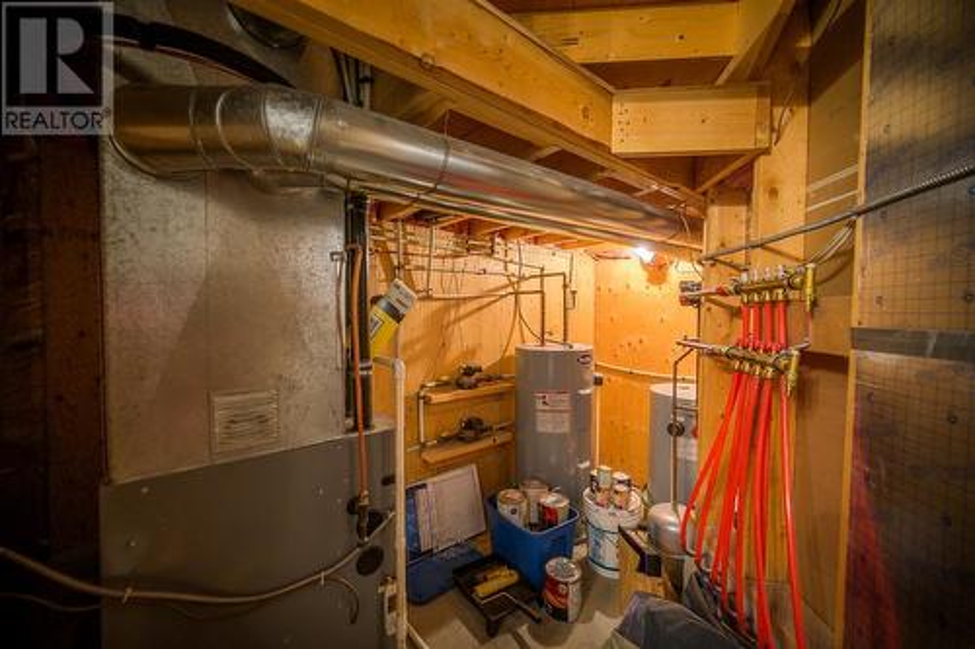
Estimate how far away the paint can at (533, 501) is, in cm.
238.1
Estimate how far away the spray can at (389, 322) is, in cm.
127.3
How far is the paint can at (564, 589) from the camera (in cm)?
188.8
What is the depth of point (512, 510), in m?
2.27
